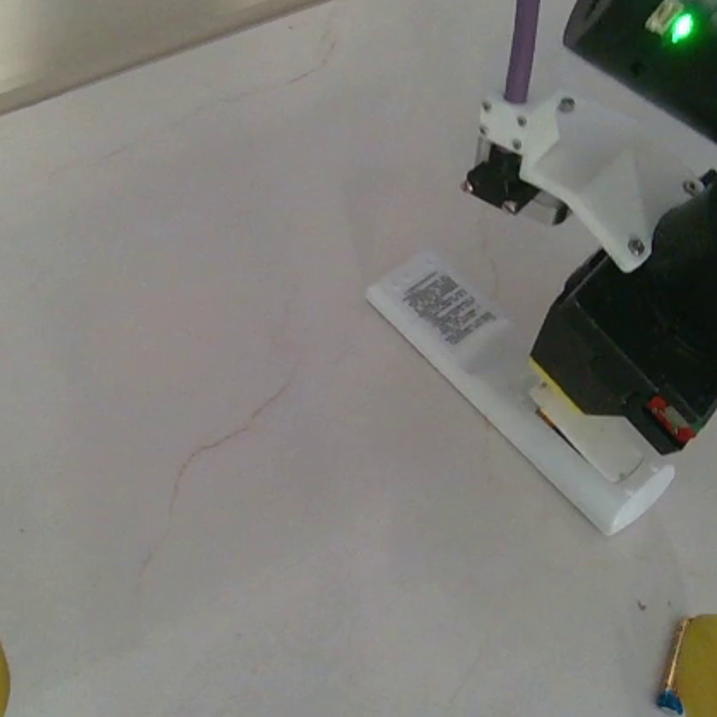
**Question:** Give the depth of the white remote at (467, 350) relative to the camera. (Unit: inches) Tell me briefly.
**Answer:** Roughly 14.7 in.

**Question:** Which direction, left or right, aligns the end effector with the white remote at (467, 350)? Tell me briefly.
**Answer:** Right, judging by the image.

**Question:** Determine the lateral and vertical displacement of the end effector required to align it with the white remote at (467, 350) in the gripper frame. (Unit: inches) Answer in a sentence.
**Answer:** It's 2.8 in to the right and 2.6 in down.

